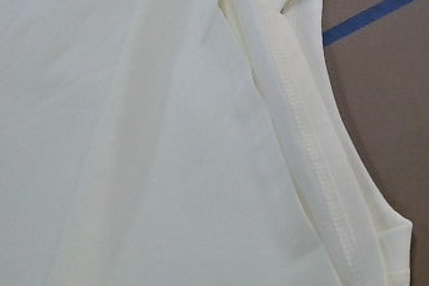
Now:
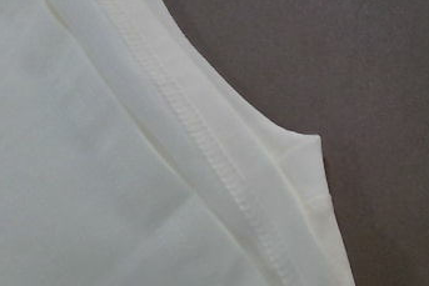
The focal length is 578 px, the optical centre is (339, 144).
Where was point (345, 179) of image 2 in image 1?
[424, 259]
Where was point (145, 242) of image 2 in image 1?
[288, 268]
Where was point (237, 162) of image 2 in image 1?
[352, 229]
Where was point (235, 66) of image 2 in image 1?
[368, 149]
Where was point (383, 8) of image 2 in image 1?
out of view
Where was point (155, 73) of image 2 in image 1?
[311, 148]
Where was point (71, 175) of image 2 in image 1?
[252, 208]
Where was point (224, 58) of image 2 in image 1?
[361, 140]
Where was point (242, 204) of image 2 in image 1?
[350, 260]
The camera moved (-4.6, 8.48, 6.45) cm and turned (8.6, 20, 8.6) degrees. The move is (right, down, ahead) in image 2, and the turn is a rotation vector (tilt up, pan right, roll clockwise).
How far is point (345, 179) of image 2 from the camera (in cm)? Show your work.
Same point in image 1: (424, 259)
Lens distortion: small
Corrected for the turn = (424, 259) rotated by (-8.6, -20, -8.6) degrees = (244, 355)
Shift in y = 355 - 179 = 176 px
Pixels from centre = 355 - 144 = 211 px
Depth = (focal length * move down - pixels from centre * move ahead) / shift = (578 * 8.48 - 211 * 6.45) / 176 = (4901.44 - 1360.95) / 176 = 3540.49 / 176 = 20.1 cm
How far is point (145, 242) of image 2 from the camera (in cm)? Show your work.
Same point in image 1: (288, 268)
Lens distortion: small
Corrected for the turn = (288, 268) rotated by (-8.6, -20, -8.6) degrees = (92, 404)
Shift in y = 404 - 242 = 162 px
Pixels from centre = 404 - 144 = 260 px
Depth = (focal length * move down - pixels from centre * move ahead) / shift = (578 * 8.48 - 260 * 6.45) / 162 = (4901.44 - 1677) / 162 = 3224.44 / 162 = 19.9 cm
